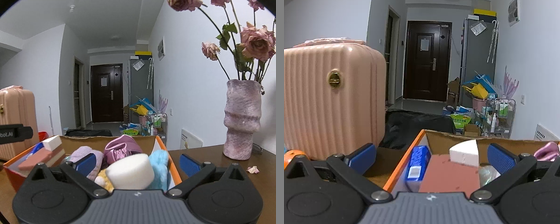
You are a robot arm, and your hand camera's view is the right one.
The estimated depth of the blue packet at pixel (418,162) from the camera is twenty-four centimetres.
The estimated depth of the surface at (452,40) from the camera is four hundred seventeen centimetres.
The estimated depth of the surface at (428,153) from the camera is twenty-seven centimetres.
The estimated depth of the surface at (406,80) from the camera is four hundred sixty-two centimetres.
